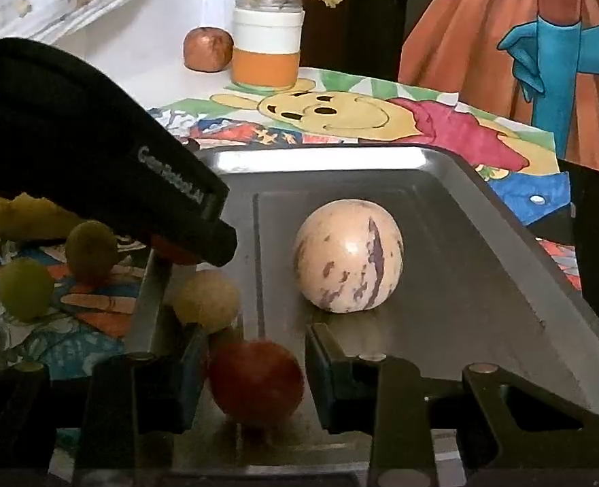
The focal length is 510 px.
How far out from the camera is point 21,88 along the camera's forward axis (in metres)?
0.095

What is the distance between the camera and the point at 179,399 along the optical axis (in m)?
0.095

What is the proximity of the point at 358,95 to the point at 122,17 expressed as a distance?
29.4cm

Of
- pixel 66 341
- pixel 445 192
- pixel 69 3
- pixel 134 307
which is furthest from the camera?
pixel 69 3

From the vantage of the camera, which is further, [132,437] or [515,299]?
[515,299]

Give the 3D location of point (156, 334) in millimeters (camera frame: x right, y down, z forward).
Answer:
(-55, 36, 191)

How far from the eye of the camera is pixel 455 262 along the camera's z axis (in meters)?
0.268

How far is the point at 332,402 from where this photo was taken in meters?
0.101

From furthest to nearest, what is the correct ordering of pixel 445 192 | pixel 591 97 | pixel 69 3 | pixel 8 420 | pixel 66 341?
pixel 591 97
pixel 69 3
pixel 445 192
pixel 66 341
pixel 8 420

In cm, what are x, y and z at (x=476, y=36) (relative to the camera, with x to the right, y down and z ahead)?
(28.8, -32.3, 72.7)

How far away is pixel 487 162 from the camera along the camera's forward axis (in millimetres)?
435

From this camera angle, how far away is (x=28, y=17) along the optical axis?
390mm

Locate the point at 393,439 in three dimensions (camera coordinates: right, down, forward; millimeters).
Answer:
(14, 28, 69)

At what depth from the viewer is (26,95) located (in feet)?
0.314

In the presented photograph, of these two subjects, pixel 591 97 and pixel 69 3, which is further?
pixel 591 97

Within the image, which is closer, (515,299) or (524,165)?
(515,299)

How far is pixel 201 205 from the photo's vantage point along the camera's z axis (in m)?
0.141

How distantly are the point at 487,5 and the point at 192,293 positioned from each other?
2.342ft

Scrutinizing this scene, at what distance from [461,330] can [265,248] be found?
113mm

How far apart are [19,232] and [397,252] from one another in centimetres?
19.0

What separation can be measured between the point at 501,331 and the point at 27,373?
7.85 inches

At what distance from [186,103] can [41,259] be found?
29.9 cm

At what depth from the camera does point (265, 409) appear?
138 mm
